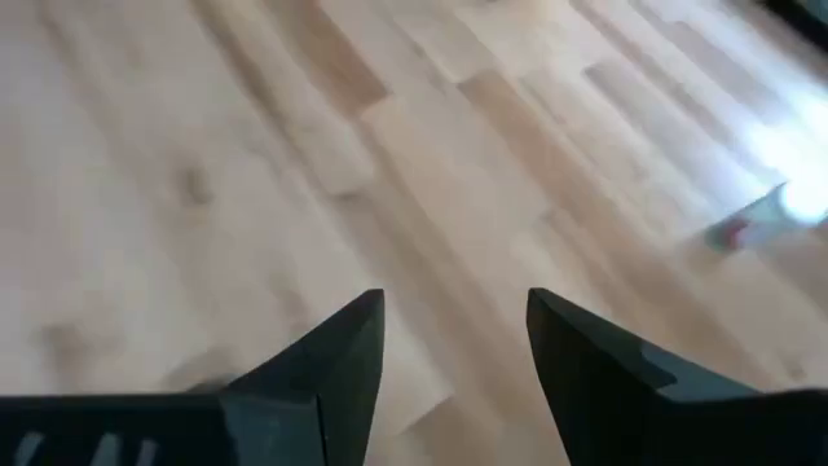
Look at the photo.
Prompt: Tell me whether the smaller whitish bottle is left or right of the end effector.
Response: right

Prompt: How much further along its pointing direction must the tool tip go to reach the level of the smaller whitish bottle in m?
Response: approximately 0.151 m

